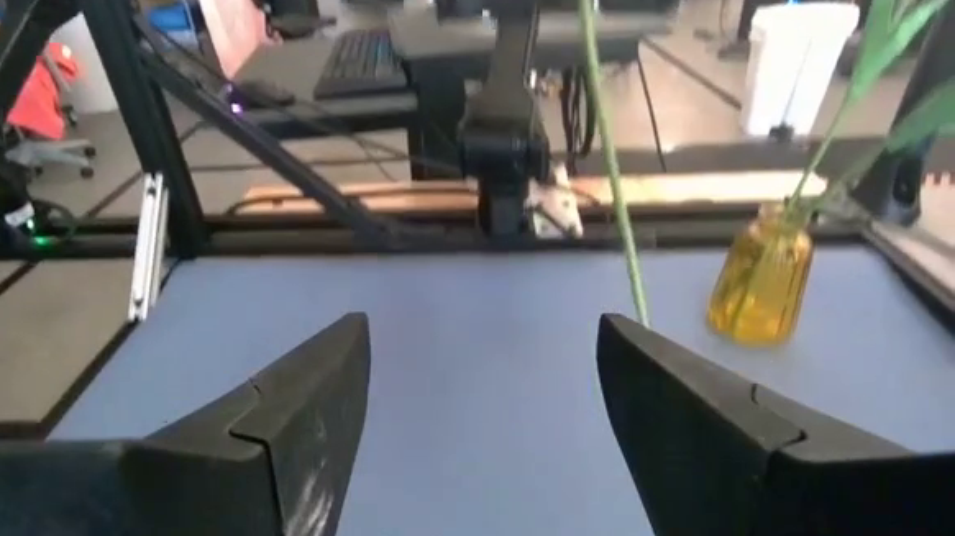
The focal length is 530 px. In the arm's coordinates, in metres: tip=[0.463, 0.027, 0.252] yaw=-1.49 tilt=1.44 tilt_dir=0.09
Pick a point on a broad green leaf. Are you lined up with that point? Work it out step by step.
Broad green leaf: pixel (877, 59)
Where the gripper would land if lowered straight down: below the image
Error right in the image ≈ 0.294 m
Error up in the image ≈ 0.298 m
Image right, in the arm's axes = (cos(yaw), sin(yaw)) = (cos(-1.49), sin(-1.49)) = (0.081, -0.997)
Image up, in the arm's axes = (-sin(yaw), cos(yaw)) = (0.997, 0.081)
Move = error right × image right + error up × image up = 0.294 × (0.081, -0.997) + 0.298 × (0.997, 0.081) = (0.321, -0.269) m
Target = tip + move = (0.463, 0.027) + (0.321, -0.269) = (0.784, -0.242) m
Distance to move = √(0.321² + (-0.269)²) = 0.419 m
Lined up (within 0.02 m)? 0.419 ≥ 0.02, so no
